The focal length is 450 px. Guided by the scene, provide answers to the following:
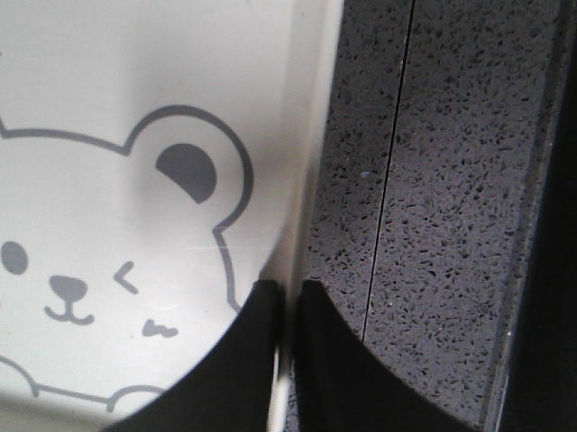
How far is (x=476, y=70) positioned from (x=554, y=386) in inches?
5.50

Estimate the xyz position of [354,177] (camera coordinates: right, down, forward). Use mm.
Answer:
(29, -10, 202)

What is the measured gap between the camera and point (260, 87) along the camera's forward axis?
119 millimetres

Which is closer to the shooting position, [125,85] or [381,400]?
[381,400]

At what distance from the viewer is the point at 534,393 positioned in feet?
0.643

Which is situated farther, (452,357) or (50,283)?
(452,357)

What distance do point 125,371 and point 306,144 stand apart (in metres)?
0.091

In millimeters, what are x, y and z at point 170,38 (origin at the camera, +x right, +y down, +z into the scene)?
(-31, -43, 119)

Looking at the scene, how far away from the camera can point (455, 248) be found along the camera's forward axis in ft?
0.650

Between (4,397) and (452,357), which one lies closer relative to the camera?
(4,397)

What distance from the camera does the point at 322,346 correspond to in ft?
0.273

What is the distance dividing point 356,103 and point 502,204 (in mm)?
76

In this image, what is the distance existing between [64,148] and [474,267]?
0.167 meters

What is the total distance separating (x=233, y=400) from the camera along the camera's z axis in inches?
2.58

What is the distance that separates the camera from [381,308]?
20.7 centimetres

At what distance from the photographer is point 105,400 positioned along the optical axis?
5.67 inches

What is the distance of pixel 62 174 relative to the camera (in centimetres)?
12.9

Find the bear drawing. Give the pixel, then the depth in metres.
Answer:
[108,261], 0.133 metres
